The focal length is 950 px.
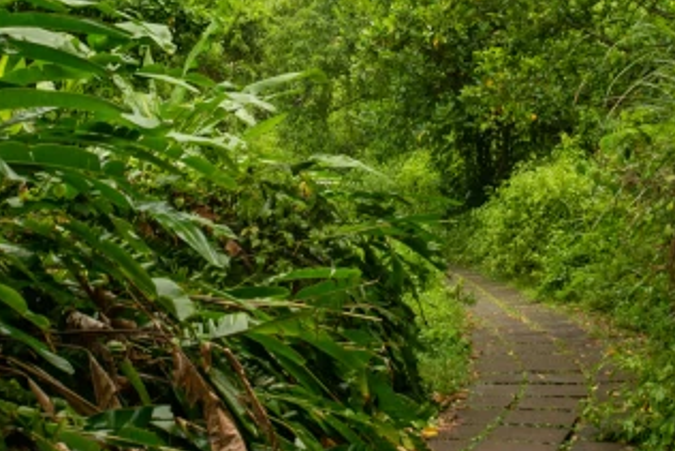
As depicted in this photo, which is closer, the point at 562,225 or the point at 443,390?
the point at 443,390

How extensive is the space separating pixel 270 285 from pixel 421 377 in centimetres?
190

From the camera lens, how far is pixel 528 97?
36.9 feet

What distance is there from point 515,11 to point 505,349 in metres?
2.40

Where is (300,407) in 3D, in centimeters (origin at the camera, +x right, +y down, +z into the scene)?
(-11, 56, 311)

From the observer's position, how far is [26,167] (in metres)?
2.30

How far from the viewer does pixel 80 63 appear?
2.38 m

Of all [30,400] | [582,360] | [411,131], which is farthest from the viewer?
[411,131]

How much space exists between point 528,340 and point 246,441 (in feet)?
14.6

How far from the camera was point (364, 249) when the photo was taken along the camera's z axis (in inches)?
167

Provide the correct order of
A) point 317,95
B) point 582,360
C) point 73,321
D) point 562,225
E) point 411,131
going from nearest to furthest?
point 73,321
point 582,360
point 562,225
point 411,131
point 317,95

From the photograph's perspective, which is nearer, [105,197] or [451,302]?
[105,197]

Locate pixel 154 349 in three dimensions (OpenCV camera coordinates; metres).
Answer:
(-0.51, 0.34, 2.77)

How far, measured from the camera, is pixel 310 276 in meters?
3.39

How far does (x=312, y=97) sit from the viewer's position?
1901 cm

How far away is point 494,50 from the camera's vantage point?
11.2 meters

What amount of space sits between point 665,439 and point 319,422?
5.72ft

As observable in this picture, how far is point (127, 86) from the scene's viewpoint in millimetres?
3186

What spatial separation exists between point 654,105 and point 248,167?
2.11 m

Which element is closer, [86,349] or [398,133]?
[86,349]

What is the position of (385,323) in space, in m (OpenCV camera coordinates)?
(0.22, 0.42, 4.24)

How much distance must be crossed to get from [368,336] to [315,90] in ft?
50.8

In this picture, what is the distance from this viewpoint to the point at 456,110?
13037 mm
